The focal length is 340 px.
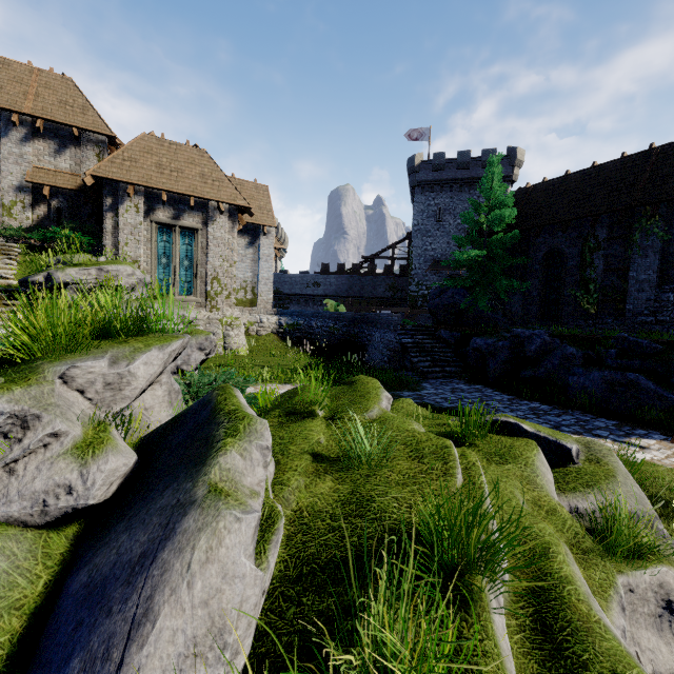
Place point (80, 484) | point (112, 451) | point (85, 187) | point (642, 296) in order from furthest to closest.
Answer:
point (85, 187)
point (642, 296)
point (112, 451)
point (80, 484)

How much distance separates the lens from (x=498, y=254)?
61.7 feet

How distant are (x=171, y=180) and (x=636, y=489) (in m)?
19.5

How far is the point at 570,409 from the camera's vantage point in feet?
31.8

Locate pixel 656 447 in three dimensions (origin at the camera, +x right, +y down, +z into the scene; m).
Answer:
(6.64, 2.29, 7.00)

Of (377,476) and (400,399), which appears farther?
(400,399)

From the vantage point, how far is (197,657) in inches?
72.9

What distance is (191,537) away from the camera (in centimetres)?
213

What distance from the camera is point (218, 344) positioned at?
17.6m

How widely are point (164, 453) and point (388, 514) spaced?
2344mm

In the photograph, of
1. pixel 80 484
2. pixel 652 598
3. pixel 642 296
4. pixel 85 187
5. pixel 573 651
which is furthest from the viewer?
pixel 85 187

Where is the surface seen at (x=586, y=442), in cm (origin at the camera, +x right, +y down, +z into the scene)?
(441, 187, 596)

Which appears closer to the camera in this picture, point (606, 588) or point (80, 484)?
point (80, 484)

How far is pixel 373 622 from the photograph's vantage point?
1922 millimetres

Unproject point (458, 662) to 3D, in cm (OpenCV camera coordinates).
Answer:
(76, 204, 211)

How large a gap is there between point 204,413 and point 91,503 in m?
1.19

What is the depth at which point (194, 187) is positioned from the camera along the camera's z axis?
16781mm

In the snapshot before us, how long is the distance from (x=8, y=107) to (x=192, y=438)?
21106 mm

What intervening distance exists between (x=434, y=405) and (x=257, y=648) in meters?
7.72

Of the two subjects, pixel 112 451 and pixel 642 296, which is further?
pixel 642 296

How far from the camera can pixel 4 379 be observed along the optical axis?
3504mm

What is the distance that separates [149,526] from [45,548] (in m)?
1.29

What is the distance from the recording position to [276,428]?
16.6 feet
